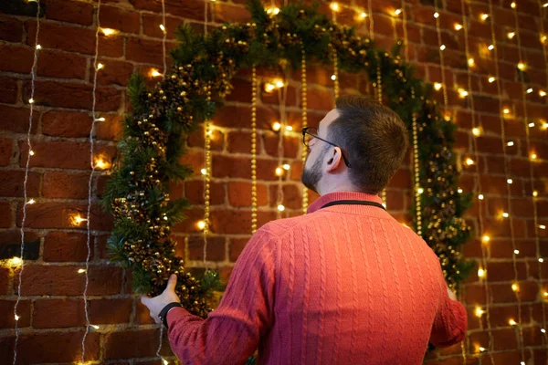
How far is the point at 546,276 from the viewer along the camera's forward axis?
2.28m

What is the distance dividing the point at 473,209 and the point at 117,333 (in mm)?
1690

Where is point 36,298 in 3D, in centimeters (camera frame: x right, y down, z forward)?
(-77, 38, 143)

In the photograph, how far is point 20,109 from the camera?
1.48 metres

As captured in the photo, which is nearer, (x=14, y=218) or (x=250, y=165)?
(x=14, y=218)

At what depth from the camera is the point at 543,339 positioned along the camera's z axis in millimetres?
2209

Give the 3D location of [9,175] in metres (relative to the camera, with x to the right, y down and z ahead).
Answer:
(-0.87, -0.02, 1.45)

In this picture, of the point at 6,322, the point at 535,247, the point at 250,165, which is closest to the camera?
the point at 6,322

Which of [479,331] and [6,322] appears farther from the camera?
[479,331]

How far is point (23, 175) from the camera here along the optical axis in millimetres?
1464

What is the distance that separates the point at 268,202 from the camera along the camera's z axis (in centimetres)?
178

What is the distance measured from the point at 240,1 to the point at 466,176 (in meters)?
1.35

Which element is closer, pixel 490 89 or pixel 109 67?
pixel 109 67

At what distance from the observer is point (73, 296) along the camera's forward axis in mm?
1475

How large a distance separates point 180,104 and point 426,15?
56.3 inches

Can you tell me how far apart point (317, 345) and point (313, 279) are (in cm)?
15

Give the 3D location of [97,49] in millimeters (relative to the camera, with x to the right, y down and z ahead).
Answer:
(-645, -485, 1603)

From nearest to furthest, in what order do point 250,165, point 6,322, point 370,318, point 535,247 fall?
point 370,318 → point 6,322 → point 250,165 → point 535,247

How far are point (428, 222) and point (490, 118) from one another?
0.75 meters

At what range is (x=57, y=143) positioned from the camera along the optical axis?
1.51 metres

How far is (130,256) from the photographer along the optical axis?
139cm

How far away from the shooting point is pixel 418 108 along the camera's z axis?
77.6 inches

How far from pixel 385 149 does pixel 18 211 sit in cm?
119
